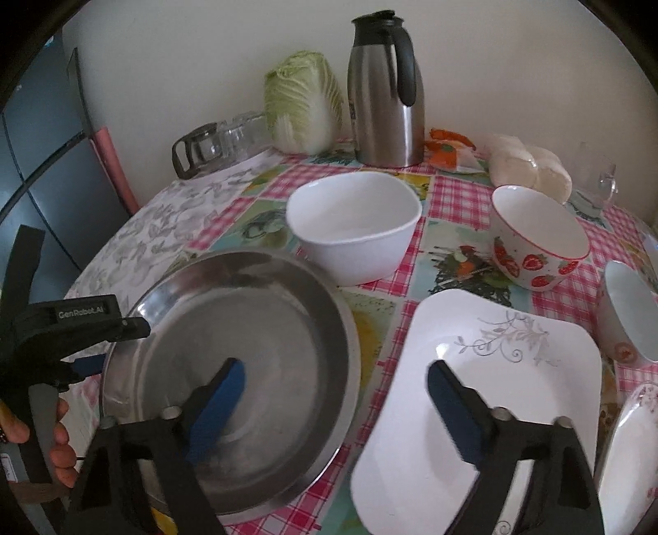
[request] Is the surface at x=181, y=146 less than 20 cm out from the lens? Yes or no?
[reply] no
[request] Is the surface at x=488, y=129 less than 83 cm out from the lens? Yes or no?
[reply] yes
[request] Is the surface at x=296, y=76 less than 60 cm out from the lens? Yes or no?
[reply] yes
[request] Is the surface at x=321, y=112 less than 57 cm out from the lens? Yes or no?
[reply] yes
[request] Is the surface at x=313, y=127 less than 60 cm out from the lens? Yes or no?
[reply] yes
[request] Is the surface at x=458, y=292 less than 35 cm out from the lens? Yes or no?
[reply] yes
